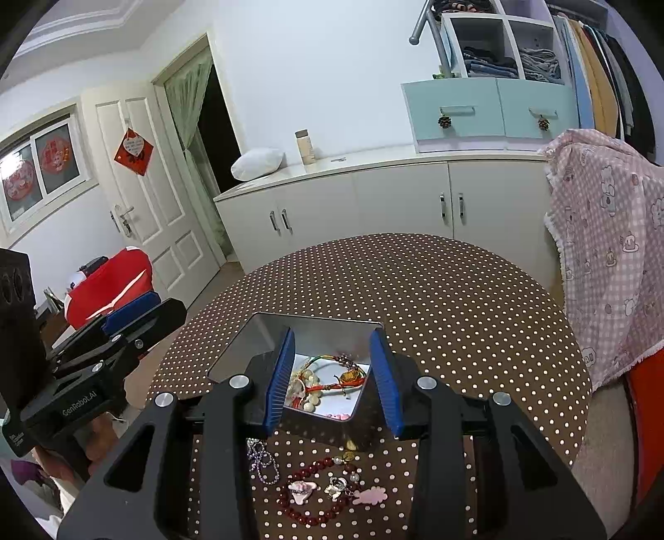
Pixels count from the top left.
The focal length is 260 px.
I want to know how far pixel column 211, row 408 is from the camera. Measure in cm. I'd say 6.1 cm.
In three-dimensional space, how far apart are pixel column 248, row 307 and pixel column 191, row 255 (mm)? Around 1945 mm, point to point.
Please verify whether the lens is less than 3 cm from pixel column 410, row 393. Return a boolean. False
